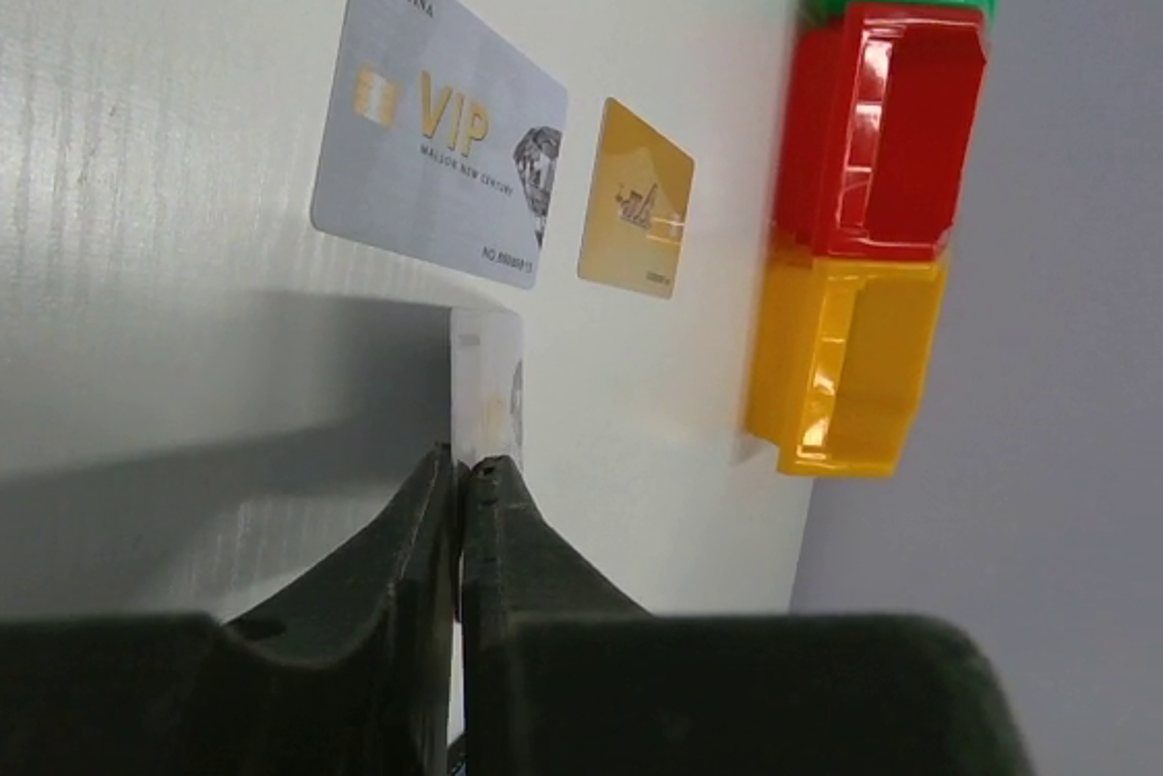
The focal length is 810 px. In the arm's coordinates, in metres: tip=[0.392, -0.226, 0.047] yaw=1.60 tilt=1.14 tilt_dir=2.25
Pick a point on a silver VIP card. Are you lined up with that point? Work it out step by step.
Silver VIP card: pixel (443, 123)
Where the gripper would land if it went straight down: (347, 444)
Gap right in the picture ~ 0.033 m
Gap up in the picture ~ 0.062 m
Picture right, in the arm's axes = (cos(yaw), sin(yaw)) = (cos(1.60), sin(1.60)) = (-0.029, 1.000)
Picture up, in the arm's axes = (-sin(yaw), cos(yaw)) = (-1.000, -0.029)
Move = gap right * picture right + gap up * picture up = 0.033 * (-0.029, 1.000) + 0.062 * (-1.000, -0.029) = (-0.063, 0.031) m
New position = tip + move = (0.392, -0.226) + (-0.063, 0.031) = (0.329, -0.195) m
Distance to move = sqrt((-0.063)**2 + 0.031**2) = 0.070 m
Lined up (within 0.02 m)? 0.070 >= 0.02, so no
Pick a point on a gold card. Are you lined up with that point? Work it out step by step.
Gold card: pixel (640, 174)
Where the gripper would land if it went straight down: (347, 444)
Gap right in the picture ~ 0.143 m
Gap up in the picture ~ 0.046 m
Picture right, in the arm's axes = (cos(yaw), sin(yaw)) = (cos(1.60), sin(1.60)) = (-0.029, 1.000)
Picture up, in the arm's axes = (-sin(yaw), cos(yaw)) = (-1.000, -0.029)
Move = gap right * picture right + gap up * picture up = 0.143 * (-0.029, 1.000) + 0.046 * (-1.000, -0.029) = (-0.050, 0.142) m
New position = tip + move = (0.392, -0.226) + (-0.050, 0.142) = (0.342, -0.084) m
Distance to move = sqrt((-0.050)**2 + 0.142**2) = 0.151 m
Lined up (within 0.02 m)? 0.151 >= 0.02, so no
